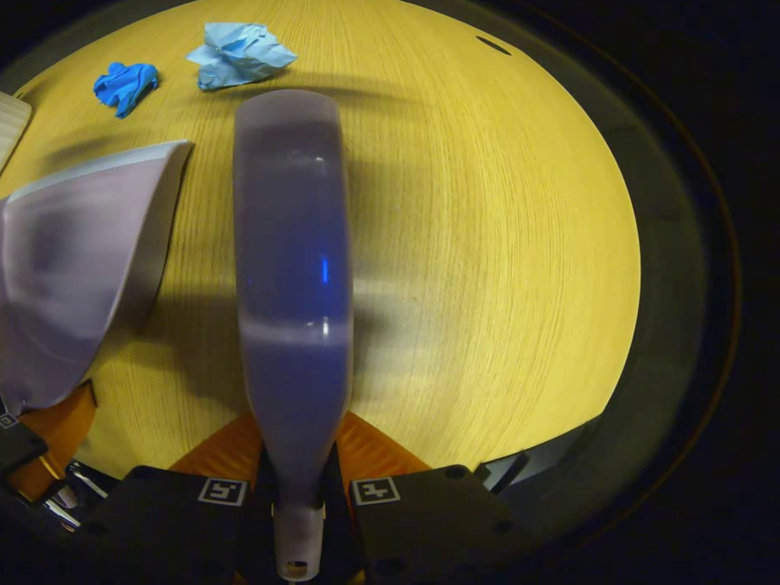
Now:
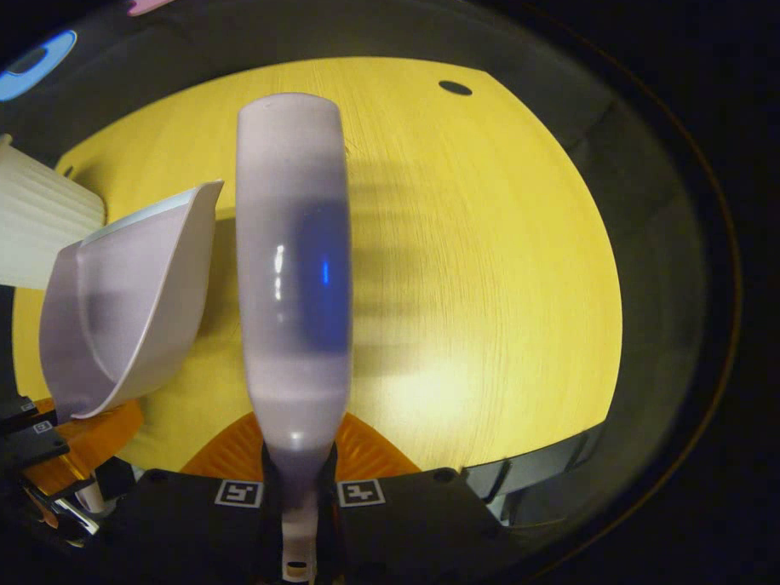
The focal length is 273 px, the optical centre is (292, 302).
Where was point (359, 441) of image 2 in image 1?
on the gripper
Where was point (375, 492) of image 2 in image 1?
on the gripper
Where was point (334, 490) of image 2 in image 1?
on the gripper
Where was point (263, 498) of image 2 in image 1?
on the gripper
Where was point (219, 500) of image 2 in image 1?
on the gripper
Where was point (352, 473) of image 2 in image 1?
on the gripper
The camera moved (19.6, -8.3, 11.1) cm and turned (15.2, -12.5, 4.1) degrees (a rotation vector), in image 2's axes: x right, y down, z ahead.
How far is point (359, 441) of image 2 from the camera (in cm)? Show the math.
In image 1: it moves with the camera, so can't triangulate
Estimated depth ≈ 10.0 cm
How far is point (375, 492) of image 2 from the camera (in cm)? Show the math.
In image 1: it moves with the camera, so can't triangulate
Estimated depth ≈ 6.0 cm
